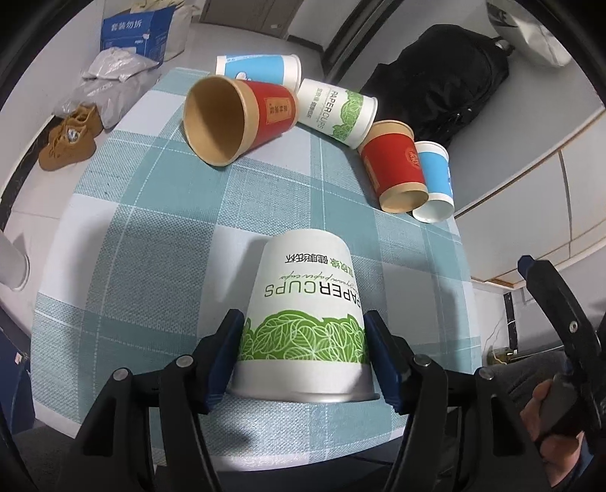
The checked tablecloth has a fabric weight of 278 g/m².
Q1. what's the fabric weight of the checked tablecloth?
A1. The tablecloth's fabric weight is 278 g/m².

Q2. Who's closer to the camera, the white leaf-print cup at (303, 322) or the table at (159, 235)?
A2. The white leaf-print cup.

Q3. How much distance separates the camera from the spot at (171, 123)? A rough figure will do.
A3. About 16 cm.

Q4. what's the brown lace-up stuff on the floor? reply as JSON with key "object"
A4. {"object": "shoes"}

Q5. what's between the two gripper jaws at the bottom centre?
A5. It's an upside-down paper cup.

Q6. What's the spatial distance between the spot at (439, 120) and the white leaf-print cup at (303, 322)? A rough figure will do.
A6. About 47 cm.

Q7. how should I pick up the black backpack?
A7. Lift it by a strap or top handle if you can reach one, and expect the soft fabric to sag.

